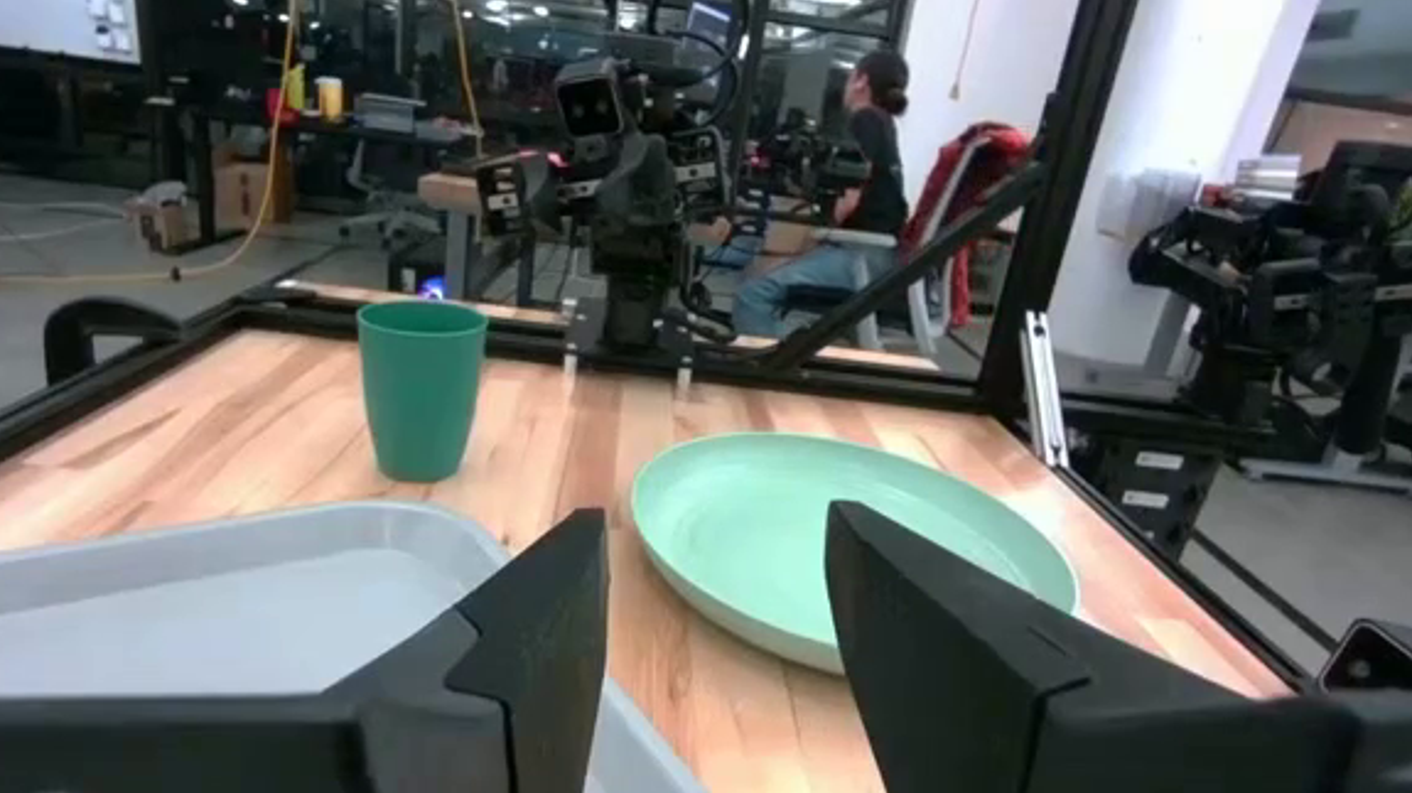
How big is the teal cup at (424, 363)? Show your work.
True size ≈ 11.8 cm
Opposite edges: (419, 300), (435, 478)
Apparent size = √((435 - 419)² + (478 - 300)²) = 179 px
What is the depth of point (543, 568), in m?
0.08
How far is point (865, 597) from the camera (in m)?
0.09
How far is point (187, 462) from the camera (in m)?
0.49
